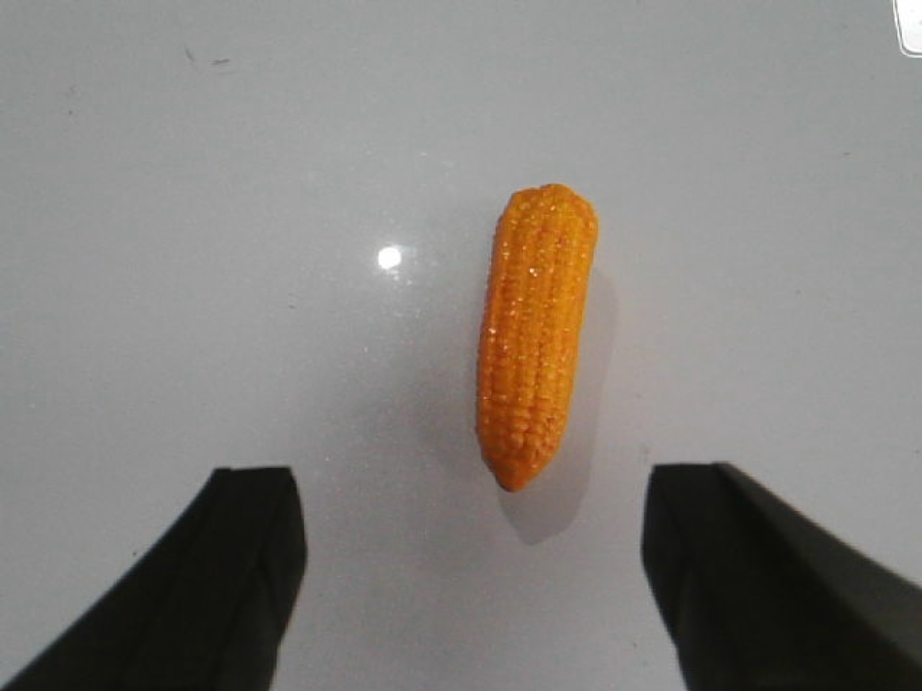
Ignore everything else; how wide is the corn? [inches] Number only.
=> 1.6
How far does the corn extend at its longest? [inches] Number only.
=> 5.3
What depth does the camera see the corn at? [inches] Number only.
=> 11.4
